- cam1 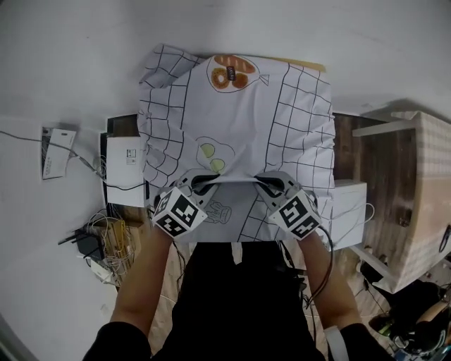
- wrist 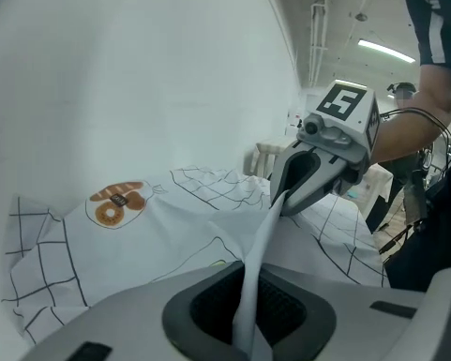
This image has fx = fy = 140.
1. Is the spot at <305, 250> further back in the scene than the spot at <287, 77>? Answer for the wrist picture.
no
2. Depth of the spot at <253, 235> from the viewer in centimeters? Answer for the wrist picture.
Looks like 23.0 cm.
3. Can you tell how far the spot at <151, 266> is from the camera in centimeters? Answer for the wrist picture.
That's 17.0 cm.
